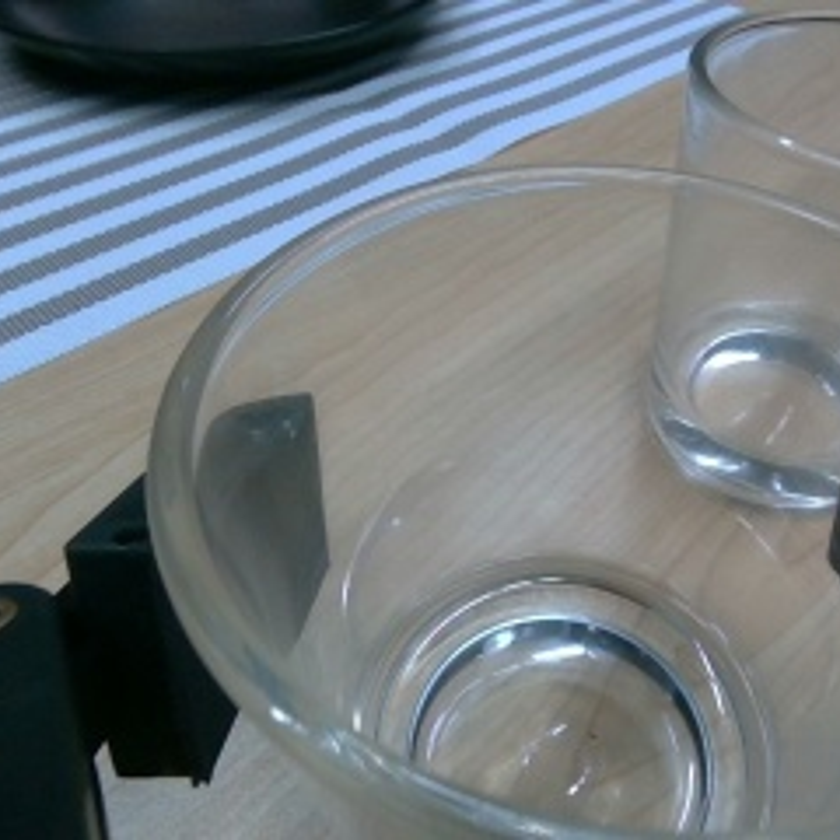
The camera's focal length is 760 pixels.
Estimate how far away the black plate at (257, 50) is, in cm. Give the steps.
Real size ≈ 16.1 cm
Edges: (12, 40), (407, 40)
Apparent size = 407 - 12 = 395 px
Depth = focal length · real size / apparent size = 760 · 16.1 / 395 = 31.0 cm
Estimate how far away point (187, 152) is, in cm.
27.7
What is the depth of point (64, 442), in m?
0.180
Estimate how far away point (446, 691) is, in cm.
12.4
